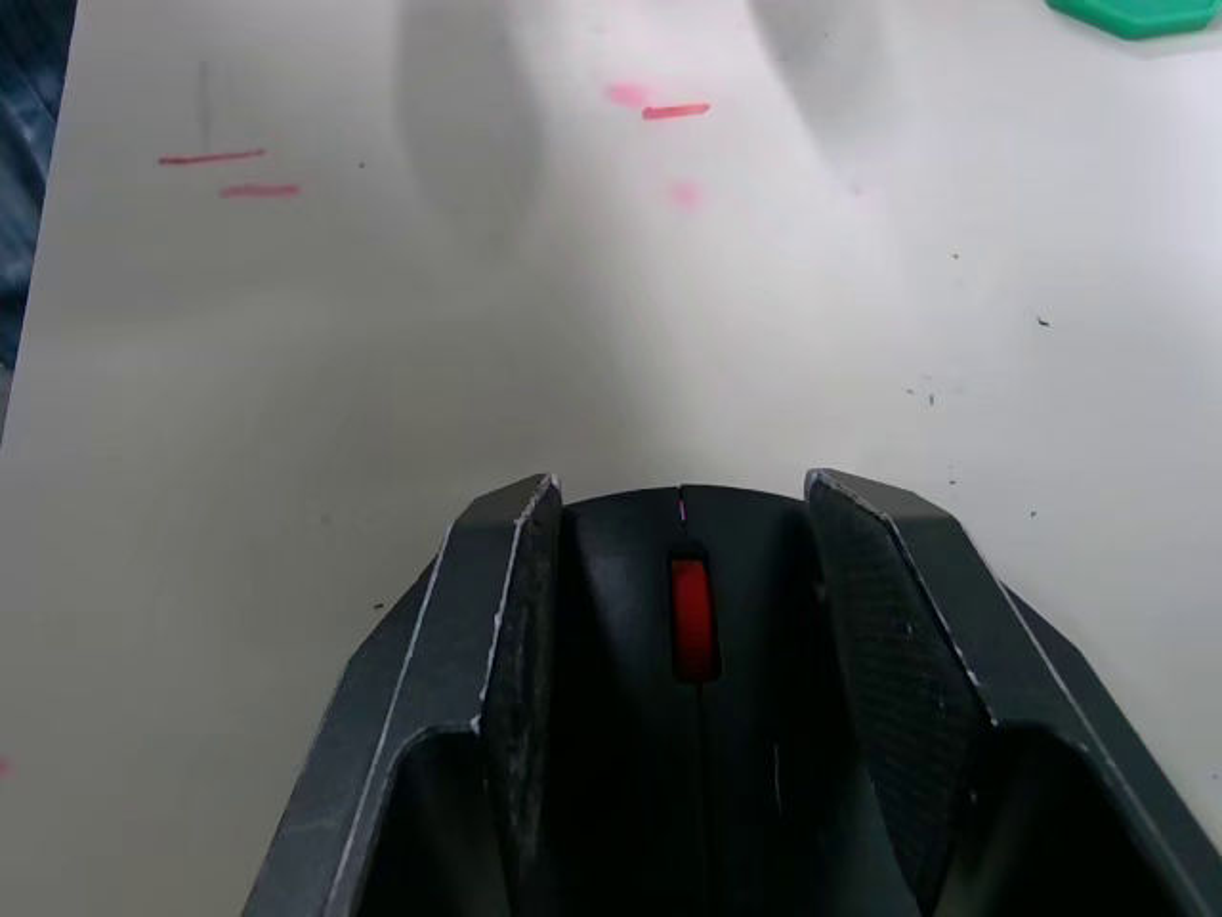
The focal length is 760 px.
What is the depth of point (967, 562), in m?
0.069
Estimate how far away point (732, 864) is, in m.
0.079
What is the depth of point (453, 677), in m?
0.061
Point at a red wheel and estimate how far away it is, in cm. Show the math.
Location: (692, 610)
Opposite edges: (692, 554), (697, 682)
Span in pixels = sqrt((697 - 692)**2 + (682 - 554)**2) = 128 px
True span ~ 1.6 cm
Depth = focal length * true span / span in pixels = 760 * 1.6 / 128 = 9.5 cm
